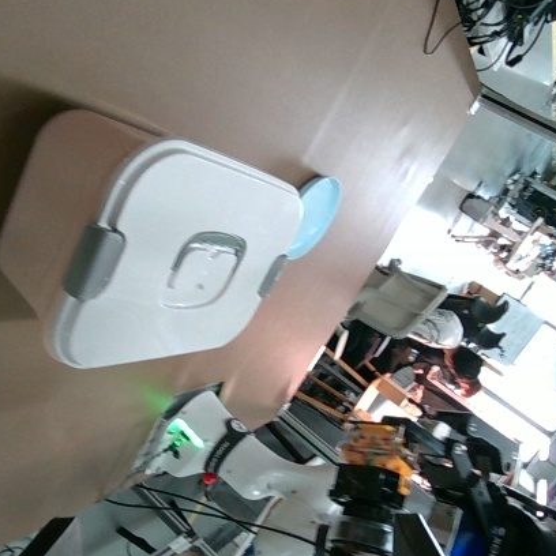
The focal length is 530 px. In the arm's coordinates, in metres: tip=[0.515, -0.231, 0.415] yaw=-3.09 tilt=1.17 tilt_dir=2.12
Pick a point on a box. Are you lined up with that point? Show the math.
Box: pixel (168, 252)
Going straight down, the gripper lands: left of the picture
Gap right in the picture ≈ 0.155 m
Gap up in the picture ≈ -0.223 m
Picture right, in the arm's axes = (cos(yaw), sin(yaw)) = (cos(-3.09), sin(-3.09)) = (-0.999, -0.052)
Picture up, in the arm's axes = (-sin(yaw), cos(yaw)) = (0.052, -0.999)
Move = gap right · picture right + gap up · picture up = 0.155 · (-0.999, -0.052) + (-0.223) · (0.052, -0.999) = (-0.166, 0.215) m
Goal = tip + move = (0.515, -0.231) + (-0.166, 0.215) = (0.349, -0.016) m
Length of the move = √((-0.166)² + 0.215²) = 0.272 m
Lined up (within 0.02 m)? 0.272 ≥ 0.02, so no
